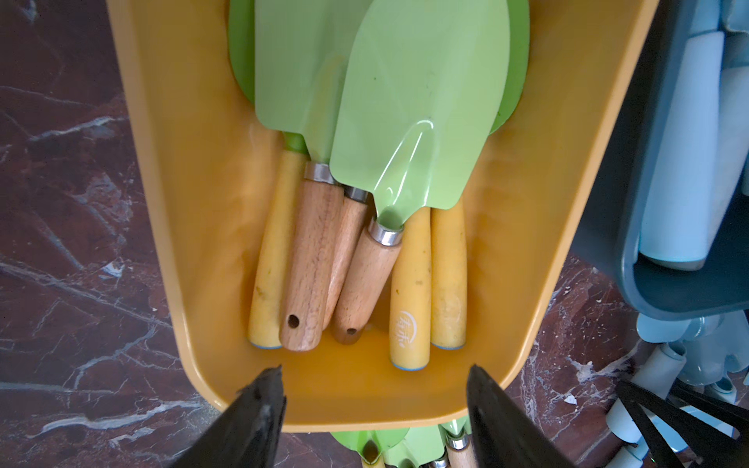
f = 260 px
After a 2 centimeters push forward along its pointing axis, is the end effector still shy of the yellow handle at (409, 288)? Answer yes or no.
yes
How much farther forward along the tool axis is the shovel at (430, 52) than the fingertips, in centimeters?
About 6 centimeters, forward only.
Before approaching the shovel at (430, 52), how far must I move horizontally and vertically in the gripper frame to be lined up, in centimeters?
It's 2 centimeters right and 10 centimeters up.
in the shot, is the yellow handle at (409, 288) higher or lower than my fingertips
The yellow handle at (409, 288) is higher in the shot.
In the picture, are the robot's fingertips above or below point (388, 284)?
In the picture, the robot's fingertips are below point (388, 284).
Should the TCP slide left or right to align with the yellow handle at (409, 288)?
For the yellow handle at (409, 288), it's right.
